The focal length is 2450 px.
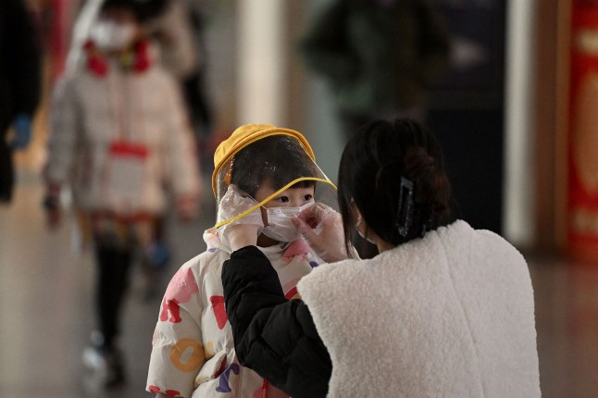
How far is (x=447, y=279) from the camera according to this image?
4065 millimetres

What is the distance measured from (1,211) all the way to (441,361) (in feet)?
53.4

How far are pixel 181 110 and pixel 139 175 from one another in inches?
26.7

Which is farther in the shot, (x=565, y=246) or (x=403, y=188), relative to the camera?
(x=565, y=246)

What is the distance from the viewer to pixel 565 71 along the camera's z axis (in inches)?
601

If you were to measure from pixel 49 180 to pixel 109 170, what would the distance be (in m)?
0.25

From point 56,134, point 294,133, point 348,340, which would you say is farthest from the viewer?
point 56,134

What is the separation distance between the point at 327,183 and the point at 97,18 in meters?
4.97

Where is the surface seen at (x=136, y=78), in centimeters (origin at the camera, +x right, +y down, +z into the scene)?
(-64, -47, 960)

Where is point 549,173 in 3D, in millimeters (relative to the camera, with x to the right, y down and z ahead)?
(1588, -161, 15545)

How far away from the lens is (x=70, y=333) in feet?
37.3

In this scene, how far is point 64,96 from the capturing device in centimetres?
941

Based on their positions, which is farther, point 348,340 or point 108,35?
point 108,35

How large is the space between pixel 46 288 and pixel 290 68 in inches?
131

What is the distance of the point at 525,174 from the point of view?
1549cm

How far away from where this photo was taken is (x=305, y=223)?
184 inches

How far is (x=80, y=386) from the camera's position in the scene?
9511 mm

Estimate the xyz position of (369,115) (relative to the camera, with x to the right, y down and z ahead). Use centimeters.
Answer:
(38, -45, 1317)

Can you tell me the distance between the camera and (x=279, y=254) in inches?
187

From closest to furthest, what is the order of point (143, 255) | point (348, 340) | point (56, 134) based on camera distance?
point (348, 340) → point (56, 134) → point (143, 255)

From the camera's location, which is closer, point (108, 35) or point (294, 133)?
point (294, 133)

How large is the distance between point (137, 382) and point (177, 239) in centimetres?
804

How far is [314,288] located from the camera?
4.05 metres
